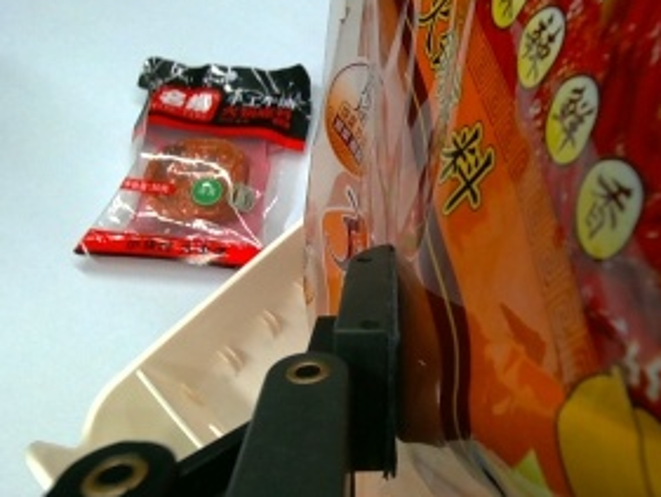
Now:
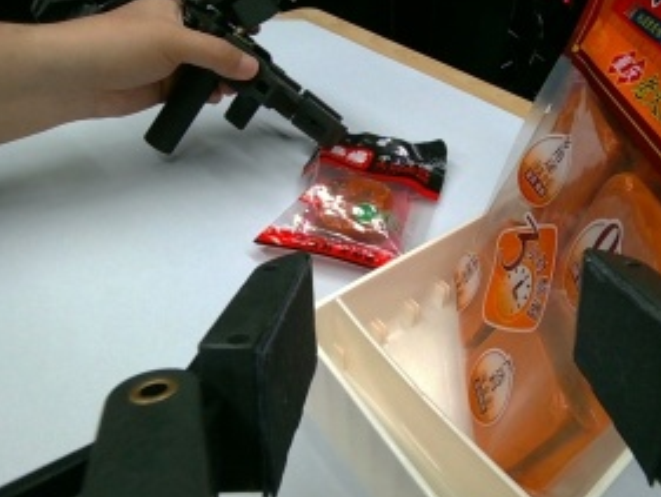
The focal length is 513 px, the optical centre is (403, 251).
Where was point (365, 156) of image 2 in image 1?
[210, 100]
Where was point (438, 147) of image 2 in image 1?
[298, 74]
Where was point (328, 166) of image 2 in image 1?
[159, 127]
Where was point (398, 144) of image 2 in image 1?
[250, 76]
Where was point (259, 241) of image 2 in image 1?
[80, 251]
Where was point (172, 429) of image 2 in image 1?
on the gripper
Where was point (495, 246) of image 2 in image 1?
[339, 258]
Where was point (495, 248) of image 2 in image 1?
[339, 262]
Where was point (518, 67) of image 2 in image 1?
out of view
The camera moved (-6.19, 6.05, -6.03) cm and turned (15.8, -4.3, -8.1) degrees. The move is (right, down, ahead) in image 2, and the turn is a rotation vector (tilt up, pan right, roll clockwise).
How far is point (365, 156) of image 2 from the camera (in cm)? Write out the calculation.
Match in image 1: (210, 100)
Lens distortion: small
Without the rotation = (210, 100) rotated by (-15.8, 4.3, 8.1) degrees = (272, 226)
Shift in x = 272 - 365 = -93 px
Pixels from centre = 272 - 403 = -131 px
Depth = (focal length * move right - pixels from centre * move ahead) / shift = (513 * (-6.19) - (-131) * (-6.03)) / (-93) = (-3175.47 - 789.93) / (-93) = -3965.4 / (-93) = 42.6 cm
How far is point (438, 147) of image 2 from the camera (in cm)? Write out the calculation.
Match in image 1: (298, 74)
Lens distortion: small
Without the rotation = (298, 74) rotated by (-15.8, 4.3, 8.1) degrees = (357, 213)
Shift in x = 357 - 438 = -81 px
Pixels from centre = 357 - 403 = -46 px
Depth = (focal length * move right - pixels from centre * move ahead) / shift = (513 * (-6.19) - (-46) * (-6.03)) / (-81) = (-3175.47 - 277.38) / (-81) = -3452.85 / (-81) = 42.6 cm
